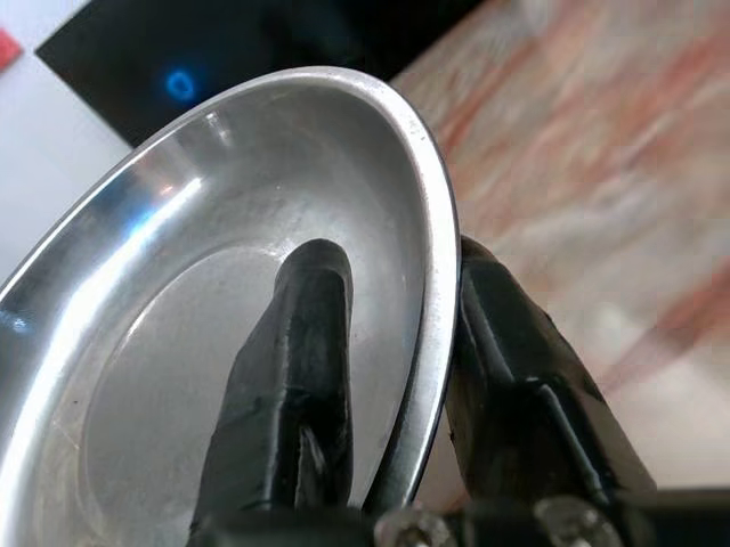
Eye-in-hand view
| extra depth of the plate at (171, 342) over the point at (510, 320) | 98 mm |
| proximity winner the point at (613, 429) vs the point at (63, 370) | the point at (613, 429) |
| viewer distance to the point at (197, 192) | 187 mm |
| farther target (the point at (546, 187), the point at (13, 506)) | the point at (546, 187) |
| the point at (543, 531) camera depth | 56 mm |
